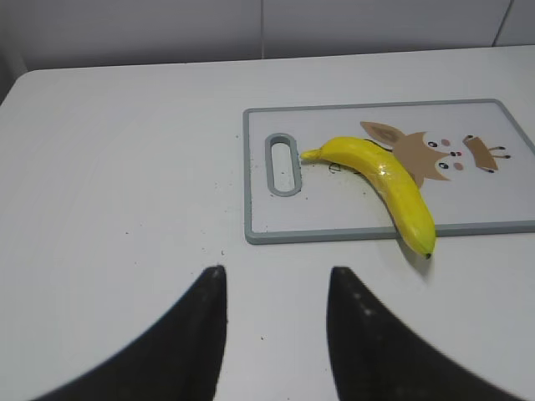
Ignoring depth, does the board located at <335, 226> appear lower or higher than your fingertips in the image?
higher
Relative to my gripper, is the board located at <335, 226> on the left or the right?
right
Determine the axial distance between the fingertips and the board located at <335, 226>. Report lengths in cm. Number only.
29.7
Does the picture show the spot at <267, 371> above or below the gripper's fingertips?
below
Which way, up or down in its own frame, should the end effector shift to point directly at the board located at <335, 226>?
down
